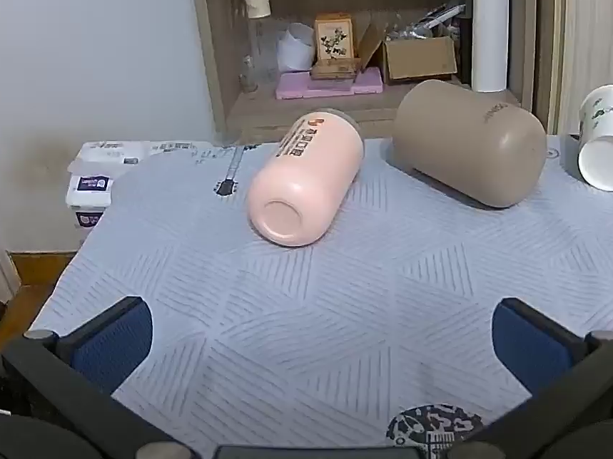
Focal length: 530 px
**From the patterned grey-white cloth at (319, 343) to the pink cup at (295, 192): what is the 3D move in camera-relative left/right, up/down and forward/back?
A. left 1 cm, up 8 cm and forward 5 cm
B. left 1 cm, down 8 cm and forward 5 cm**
A

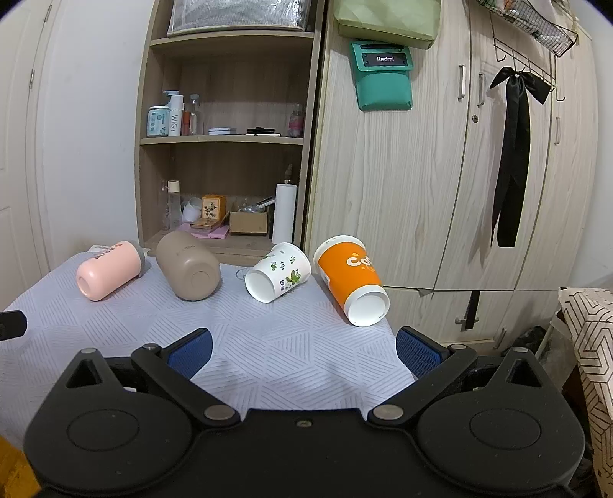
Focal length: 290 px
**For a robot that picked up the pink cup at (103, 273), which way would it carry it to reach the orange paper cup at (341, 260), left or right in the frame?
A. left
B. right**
B

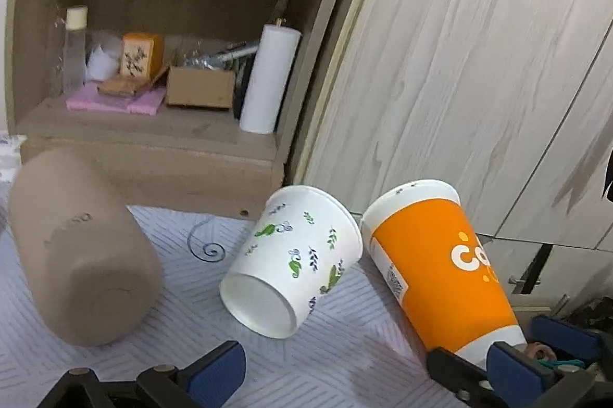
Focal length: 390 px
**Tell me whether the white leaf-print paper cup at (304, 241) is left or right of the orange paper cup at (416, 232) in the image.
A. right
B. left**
B

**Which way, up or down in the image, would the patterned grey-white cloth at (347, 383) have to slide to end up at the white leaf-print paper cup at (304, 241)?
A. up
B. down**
A

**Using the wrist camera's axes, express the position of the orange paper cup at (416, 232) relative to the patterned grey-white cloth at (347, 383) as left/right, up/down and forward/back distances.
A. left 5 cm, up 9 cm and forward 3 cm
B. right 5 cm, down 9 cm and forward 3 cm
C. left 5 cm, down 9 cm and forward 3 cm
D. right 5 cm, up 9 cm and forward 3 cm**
D

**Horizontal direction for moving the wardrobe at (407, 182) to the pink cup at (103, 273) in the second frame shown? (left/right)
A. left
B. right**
A

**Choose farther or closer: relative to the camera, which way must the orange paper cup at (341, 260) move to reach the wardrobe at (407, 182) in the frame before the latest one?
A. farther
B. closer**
A

